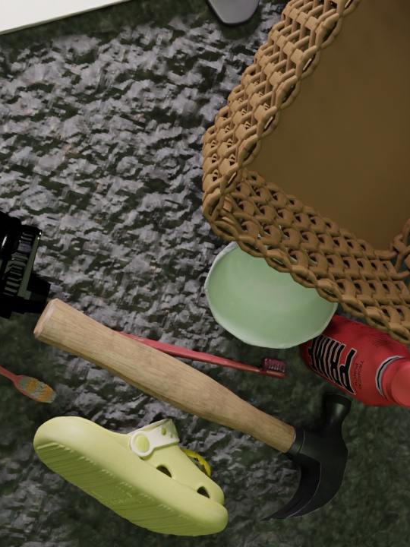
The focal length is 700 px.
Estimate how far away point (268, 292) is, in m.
0.599
